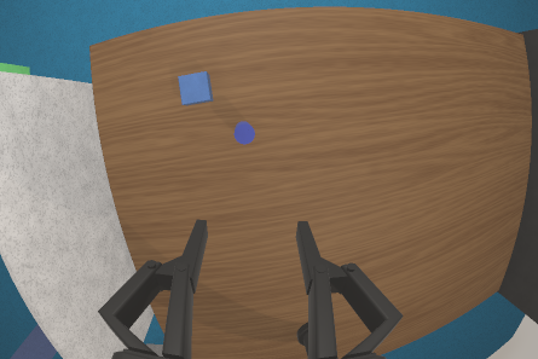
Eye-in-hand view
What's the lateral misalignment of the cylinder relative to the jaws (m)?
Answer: Left 0.012 meters
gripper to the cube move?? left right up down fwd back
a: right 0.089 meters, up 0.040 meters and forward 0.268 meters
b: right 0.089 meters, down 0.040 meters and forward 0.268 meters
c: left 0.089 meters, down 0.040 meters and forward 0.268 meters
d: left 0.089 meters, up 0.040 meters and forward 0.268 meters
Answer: d: left 0.089 meters, up 0.040 meters and forward 0.268 meters
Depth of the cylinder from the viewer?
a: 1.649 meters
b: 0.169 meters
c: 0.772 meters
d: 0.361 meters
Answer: d: 0.361 meters
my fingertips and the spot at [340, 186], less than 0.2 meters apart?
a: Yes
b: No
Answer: b: No
